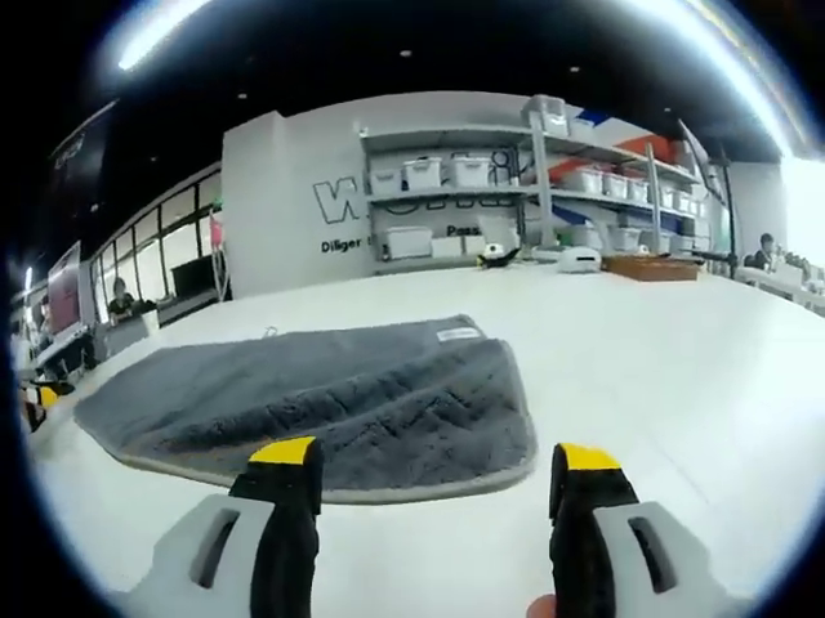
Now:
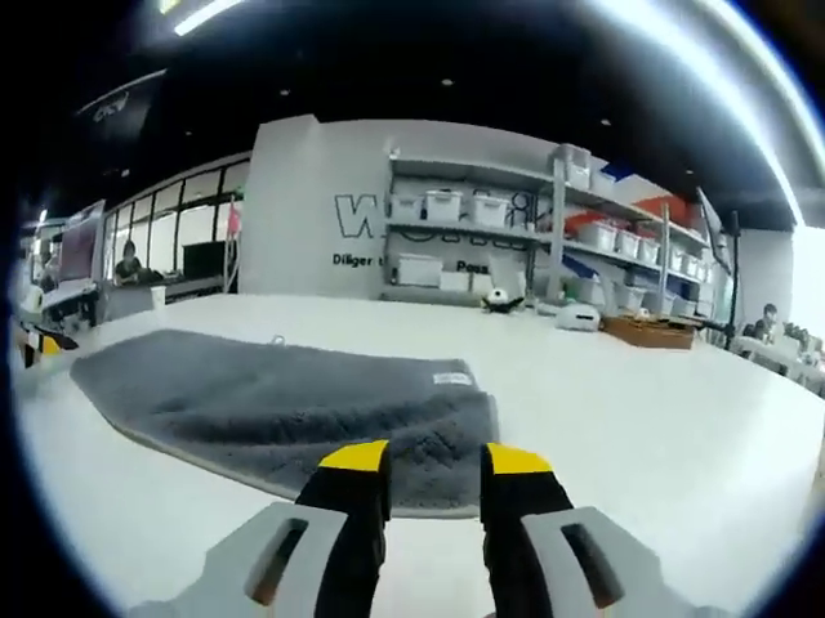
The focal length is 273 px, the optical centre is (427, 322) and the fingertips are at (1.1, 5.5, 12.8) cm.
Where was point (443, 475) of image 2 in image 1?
[463, 441]
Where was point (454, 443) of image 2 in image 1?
[470, 399]
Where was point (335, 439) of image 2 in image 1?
[335, 421]
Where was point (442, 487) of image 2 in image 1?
[463, 455]
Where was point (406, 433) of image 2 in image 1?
[413, 398]
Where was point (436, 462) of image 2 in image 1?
[452, 426]
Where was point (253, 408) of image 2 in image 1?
[245, 405]
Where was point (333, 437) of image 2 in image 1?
[330, 418]
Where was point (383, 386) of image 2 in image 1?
[384, 354]
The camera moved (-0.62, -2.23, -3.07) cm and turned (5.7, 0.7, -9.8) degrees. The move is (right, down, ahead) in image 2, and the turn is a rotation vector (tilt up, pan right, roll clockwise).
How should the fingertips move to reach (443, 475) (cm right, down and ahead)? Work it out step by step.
Match in image 1: (463, 441)
Lens distortion: too large to triangulate
Depth by eye ≈ 18.4 cm
Right of the camera ≈ 1.2 cm
Down from the camera ≈ 11.7 cm
From the fingertips = (right, down, depth) - fingertips = (1.2, 11.7, 18.4) - (1.1, 5.5, 12.8) = (0.1, 6.2, 5.6) cm
Between the fingers? no
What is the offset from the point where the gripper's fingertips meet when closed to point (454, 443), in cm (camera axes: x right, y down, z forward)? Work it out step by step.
Match in image 1: (470, 399)
Lens distortion: small
Without the rotation = (470, 399) rotated by (-5.7, -0.7, 9.8) degrees = (452, 435)
Shift in y = 435 - 443 = -8 px, too small to triangulate
Depth by eye ≈ 20.8 cm
Right of the camera ≈ 2.2 cm
Down from the camera ≈ 10.0 cm
From the fingertips = (right, down, depth) - fingertips = (2.2, 10.0, 20.8) - (1.1, 5.5, 12.8) = (1.1, 4.5, 8.0) cm
Between the fingers? no
